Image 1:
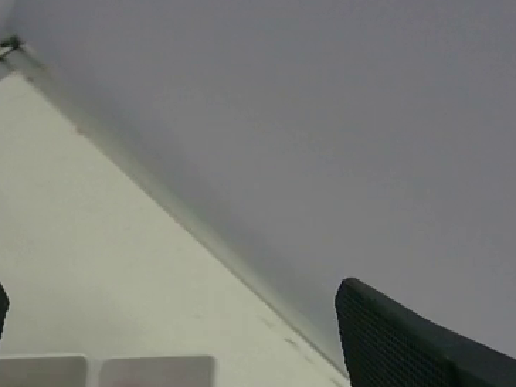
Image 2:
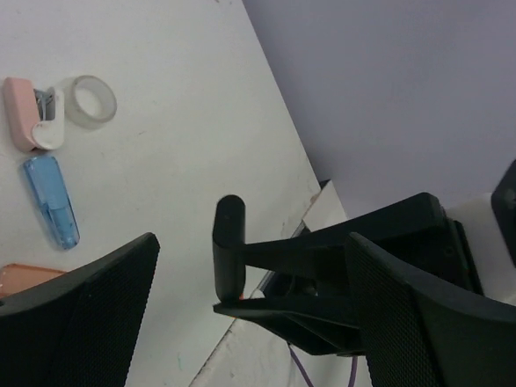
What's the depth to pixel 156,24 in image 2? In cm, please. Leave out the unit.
47.4

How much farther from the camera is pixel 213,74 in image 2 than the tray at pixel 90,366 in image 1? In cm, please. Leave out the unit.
22.1

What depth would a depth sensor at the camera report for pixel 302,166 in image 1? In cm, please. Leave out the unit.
54.3

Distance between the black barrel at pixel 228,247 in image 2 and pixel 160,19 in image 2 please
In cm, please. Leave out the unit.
42.0

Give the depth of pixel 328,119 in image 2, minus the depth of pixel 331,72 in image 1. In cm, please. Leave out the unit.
28.8

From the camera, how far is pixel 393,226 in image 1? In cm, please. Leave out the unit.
54.2

